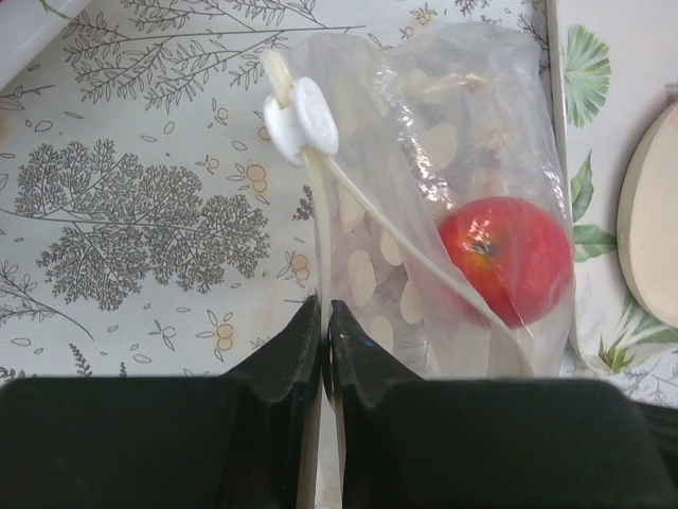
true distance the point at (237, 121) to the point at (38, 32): 0.124 meters
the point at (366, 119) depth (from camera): 0.278 meters
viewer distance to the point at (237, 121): 0.237 meters
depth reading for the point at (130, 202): 0.224 meters
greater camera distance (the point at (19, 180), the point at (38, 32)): the point at (19, 180)
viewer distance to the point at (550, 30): 0.294 meters
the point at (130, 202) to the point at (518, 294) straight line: 0.226 meters
